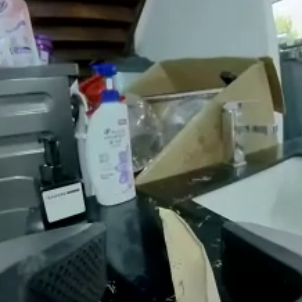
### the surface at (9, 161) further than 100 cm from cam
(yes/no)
No.

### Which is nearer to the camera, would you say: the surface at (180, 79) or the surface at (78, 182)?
The surface at (78, 182).

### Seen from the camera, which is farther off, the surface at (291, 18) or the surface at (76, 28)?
The surface at (291, 18).

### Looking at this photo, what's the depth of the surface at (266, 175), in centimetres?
50.4 cm.

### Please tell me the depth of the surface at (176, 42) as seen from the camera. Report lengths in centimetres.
165.1 cm.

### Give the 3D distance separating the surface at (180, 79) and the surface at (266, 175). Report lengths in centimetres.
63.9 cm.

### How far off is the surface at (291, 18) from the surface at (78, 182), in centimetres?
496.7 cm.

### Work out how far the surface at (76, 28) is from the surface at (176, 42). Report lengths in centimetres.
112.7 cm.

